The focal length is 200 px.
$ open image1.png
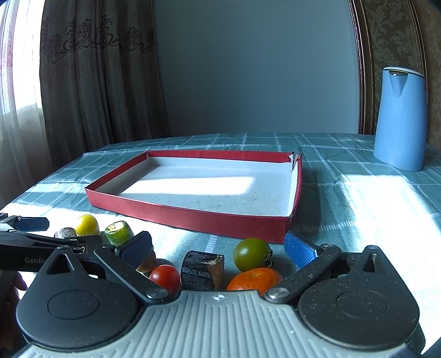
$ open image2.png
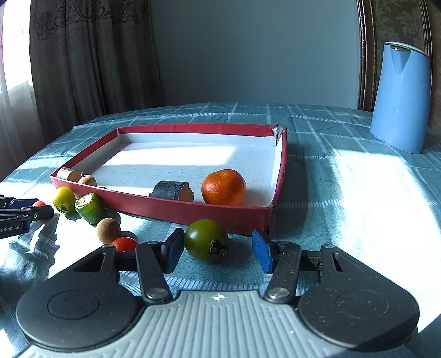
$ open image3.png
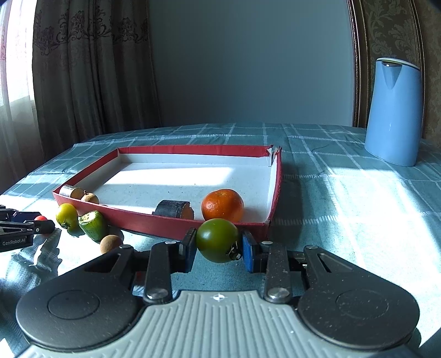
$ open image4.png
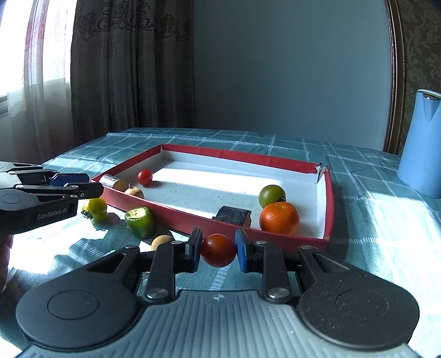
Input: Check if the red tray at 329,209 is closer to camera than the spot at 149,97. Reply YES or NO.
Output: YES
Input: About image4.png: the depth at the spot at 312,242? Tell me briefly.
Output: The spot at 312,242 sits about 0.160 metres away.
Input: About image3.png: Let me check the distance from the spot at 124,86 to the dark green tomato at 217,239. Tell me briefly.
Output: They're about 1.296 metres apart.
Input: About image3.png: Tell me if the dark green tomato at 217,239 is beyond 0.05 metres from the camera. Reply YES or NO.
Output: YES
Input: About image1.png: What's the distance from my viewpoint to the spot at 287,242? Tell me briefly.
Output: Depth: 0.121 metres.
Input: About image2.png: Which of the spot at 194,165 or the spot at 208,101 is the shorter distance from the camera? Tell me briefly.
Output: The spot at 194,165, by the look of it.
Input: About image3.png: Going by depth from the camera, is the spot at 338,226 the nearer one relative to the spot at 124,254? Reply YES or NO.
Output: NO
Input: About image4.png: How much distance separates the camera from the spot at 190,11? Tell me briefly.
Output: Roughly 1.058 metres.
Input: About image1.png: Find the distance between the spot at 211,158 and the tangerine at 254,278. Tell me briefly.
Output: Roughly 0.286 metres.
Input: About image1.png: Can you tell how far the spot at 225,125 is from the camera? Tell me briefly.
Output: Looks like 1.225 metres.
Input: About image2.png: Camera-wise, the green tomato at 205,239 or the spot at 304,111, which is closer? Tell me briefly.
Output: The green tomato at 205,239 is closer.
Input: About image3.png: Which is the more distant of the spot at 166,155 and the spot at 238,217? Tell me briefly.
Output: It's the spot at 166,155.
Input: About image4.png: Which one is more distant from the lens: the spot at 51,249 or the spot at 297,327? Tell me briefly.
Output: Farther: the spot at 51,249
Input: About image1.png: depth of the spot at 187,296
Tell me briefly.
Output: Close to 0.056 metres.
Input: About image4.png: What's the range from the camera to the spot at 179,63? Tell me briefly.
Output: About 1.192 metres.
